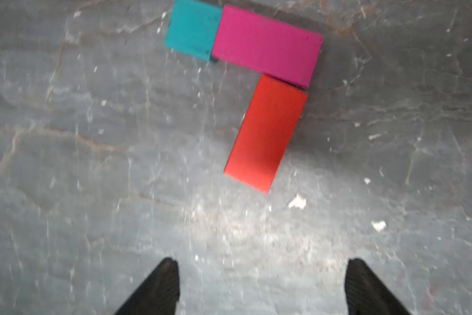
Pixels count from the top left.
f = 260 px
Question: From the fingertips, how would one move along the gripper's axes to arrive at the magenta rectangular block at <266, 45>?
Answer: left by 3mm / up by 56mm / forward by 91mm

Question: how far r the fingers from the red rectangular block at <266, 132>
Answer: 73mm

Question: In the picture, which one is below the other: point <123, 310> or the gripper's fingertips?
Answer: point <123, 310>

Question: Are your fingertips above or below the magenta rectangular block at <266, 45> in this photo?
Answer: below

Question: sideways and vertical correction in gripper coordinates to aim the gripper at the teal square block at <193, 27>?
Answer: left by 46mm / up by 63mm

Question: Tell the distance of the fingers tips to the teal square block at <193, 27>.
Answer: 127mm

